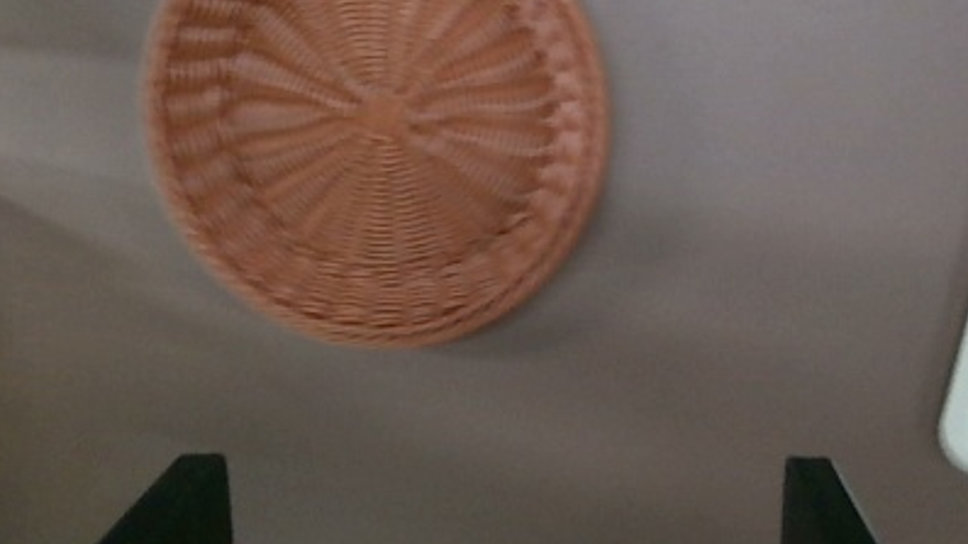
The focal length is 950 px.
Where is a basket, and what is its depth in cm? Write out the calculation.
Position in the image: (376, 106)
Endpoints: (149, 112), (608, 112)
Span in pixels = 608 − 149 = 459 px
True span ≈ 29.0 cm
Depth = focal length × true span / span in pixels = 950 × 29.0 / 459 = 60.0 cm
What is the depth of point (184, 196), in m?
0.608
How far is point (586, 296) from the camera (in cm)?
64.7
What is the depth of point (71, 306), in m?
0.675
